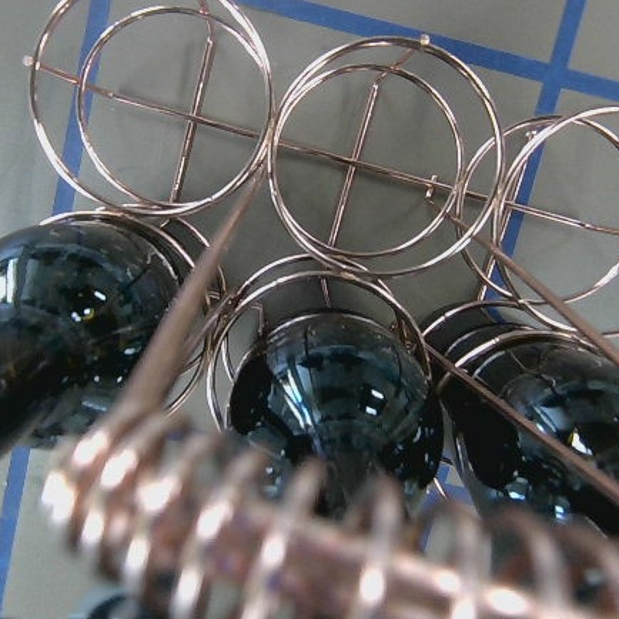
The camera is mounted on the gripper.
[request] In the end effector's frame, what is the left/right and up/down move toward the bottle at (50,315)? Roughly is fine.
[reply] 0.08 m to the left, then 0.05 m up.
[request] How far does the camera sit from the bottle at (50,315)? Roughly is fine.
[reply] 0.17 m.
